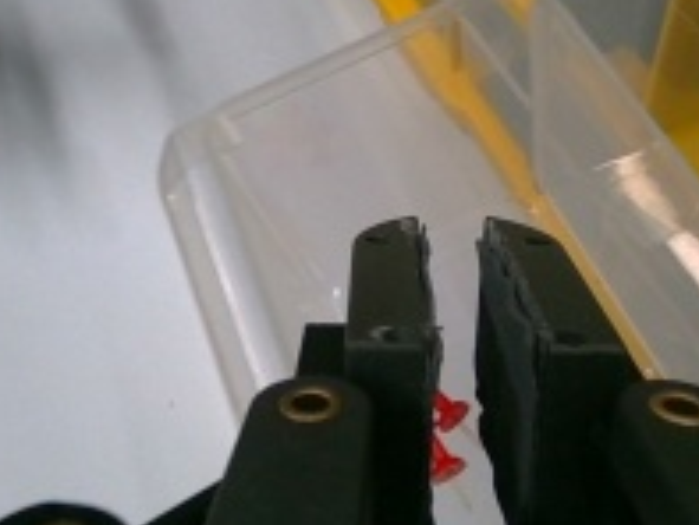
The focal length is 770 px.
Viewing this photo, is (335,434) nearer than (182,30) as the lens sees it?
Yes

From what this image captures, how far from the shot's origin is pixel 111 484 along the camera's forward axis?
0.315 meters

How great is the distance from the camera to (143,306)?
35.1cm

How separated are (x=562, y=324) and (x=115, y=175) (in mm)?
344

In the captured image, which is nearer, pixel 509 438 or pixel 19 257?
pixel 509 438

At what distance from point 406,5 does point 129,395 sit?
8.86 inches

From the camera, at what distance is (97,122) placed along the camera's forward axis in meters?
0.408

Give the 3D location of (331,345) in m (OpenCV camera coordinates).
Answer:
(-0.002, 0.010, 0.090)

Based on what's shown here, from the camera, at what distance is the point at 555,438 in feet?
0.252

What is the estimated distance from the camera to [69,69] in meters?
0.430

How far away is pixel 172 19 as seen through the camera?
435 mm

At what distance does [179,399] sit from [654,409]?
11.03 inches

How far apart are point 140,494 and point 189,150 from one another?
0.685 ft

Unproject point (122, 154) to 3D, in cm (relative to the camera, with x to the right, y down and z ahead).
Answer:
(-11.6, -5.6, 39.5)

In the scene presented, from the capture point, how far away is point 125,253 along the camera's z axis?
0.366m

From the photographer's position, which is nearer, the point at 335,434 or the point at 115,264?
the point at 335,434

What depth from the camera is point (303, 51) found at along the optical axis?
0.407 meters
